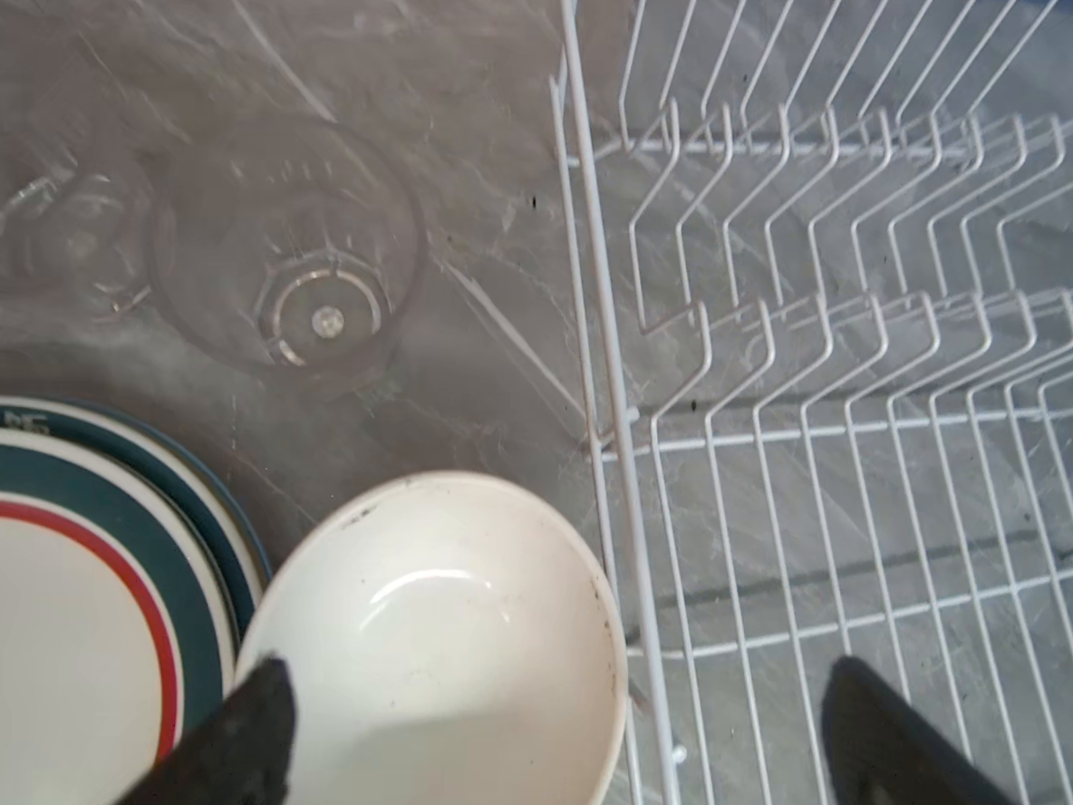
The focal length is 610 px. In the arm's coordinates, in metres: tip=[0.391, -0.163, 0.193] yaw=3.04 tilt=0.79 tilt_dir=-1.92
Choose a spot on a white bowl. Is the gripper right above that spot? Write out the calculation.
White bowl: at (440, 661)
Spot straight below the gripper: (463, 607)
Error right in the picture ~ -0.007 m
Error up in the picture ~ -0.018 m
Picture right, in the arm's axes = (cos(yaw), sin(yaw)) = (cos(3.04), sin(3.04)) = (-0.995, 0.101)
Picture up, in the arm's axes = (-sin(yaw), cos(yaw)) = (-0.101, -0.995)
Move = error right * picture right + error up * picture up = -0.007 * (-0.995, 0.101) + (-0.018) * (-0.101, -0.995) = (0.009, 0.017) m
Goal = tip + move = (0.391, -0.163) + (0.009, 0.017) = (0.400, -0.146) m
Distance to move = sqrt(0.009**2 + 0.017**2) = 0.019 m
Lined up (within 0.02 m)? 0.019 < 0.02, so yes
